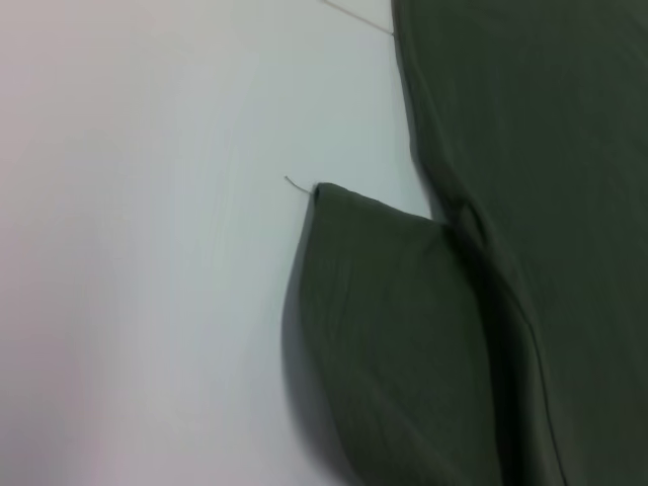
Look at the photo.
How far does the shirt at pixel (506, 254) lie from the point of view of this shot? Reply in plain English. The distance from the camera to the shirt at pixel (506, 254) is 279 mm.
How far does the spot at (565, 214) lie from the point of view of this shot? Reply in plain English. The distance from the camera to the spot at (565, 214) is 328 mm.
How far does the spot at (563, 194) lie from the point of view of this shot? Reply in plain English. The distance from the camera to the spot at (563, 194) is 336 mm.
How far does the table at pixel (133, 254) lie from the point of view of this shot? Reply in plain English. The distance from the camera to the table at pixel (133, 254) is 196 mm.
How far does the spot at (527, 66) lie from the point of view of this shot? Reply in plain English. The distance from the camera to the spot at (527, 66) is 385 mm.
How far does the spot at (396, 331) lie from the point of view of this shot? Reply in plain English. The distance from the camera to the spot at (396, 331) is 236 mm.
